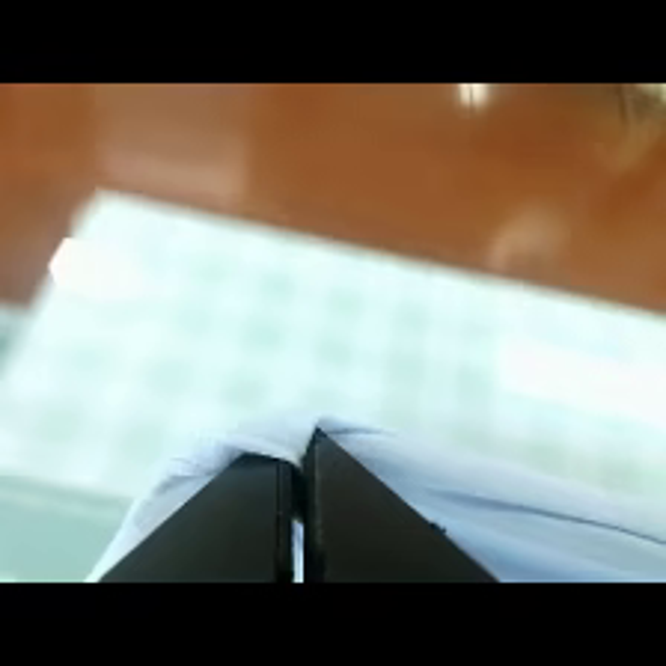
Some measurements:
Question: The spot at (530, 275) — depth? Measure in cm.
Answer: 85.8 centimetres.

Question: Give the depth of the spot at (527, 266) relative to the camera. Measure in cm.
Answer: 86.6 centimetres.

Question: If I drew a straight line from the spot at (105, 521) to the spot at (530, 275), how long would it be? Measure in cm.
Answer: 55.7 centimetres.

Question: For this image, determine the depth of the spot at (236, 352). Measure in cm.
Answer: 73.5 centimetres.

